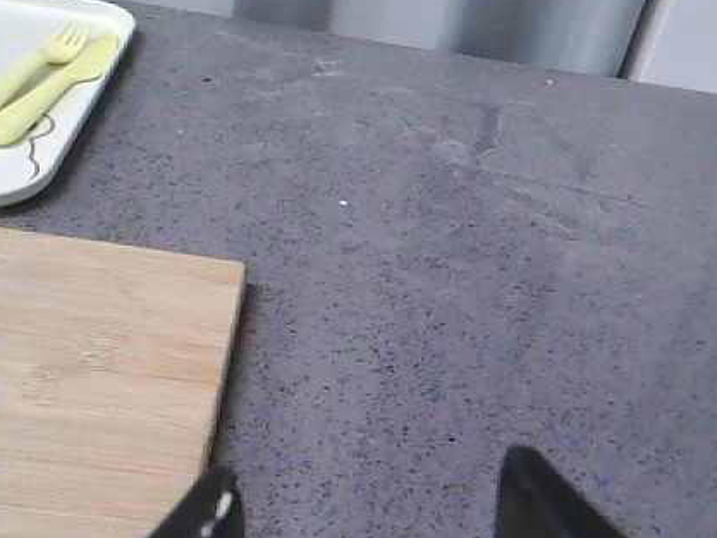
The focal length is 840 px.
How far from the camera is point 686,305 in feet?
1.538

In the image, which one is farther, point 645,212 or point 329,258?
point 645,212

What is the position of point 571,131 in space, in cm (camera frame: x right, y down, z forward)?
(15.5, -10.0, 62.0)

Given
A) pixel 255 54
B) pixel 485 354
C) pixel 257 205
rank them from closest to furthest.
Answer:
pixel 485 354, pixel 257 205, pixel 255 54

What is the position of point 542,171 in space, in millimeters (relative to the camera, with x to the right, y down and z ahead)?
(123, -65, 566)

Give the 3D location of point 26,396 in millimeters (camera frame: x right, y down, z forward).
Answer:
(-127, 49, 326)

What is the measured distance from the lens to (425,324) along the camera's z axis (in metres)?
0.422

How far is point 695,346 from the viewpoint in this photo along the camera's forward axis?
0.440m

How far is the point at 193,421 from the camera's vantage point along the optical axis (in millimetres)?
327

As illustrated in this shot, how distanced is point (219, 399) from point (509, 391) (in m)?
0.136

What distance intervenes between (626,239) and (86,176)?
318 millimetres

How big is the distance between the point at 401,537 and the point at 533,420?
0.093 m

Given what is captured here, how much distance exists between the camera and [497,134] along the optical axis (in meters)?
0.597

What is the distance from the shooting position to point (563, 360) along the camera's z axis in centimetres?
41.6

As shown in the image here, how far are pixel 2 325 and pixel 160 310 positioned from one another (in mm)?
64

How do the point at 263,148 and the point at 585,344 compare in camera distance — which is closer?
the point at 585,344

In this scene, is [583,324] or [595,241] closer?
[583,324]

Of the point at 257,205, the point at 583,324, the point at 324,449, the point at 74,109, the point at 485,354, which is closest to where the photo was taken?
the point at 324,449

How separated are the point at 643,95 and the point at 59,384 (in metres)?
0.532

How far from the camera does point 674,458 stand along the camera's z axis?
0.374m

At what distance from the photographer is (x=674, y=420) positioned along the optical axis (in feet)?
1.290

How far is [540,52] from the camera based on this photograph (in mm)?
721

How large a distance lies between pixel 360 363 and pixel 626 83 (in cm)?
43.0
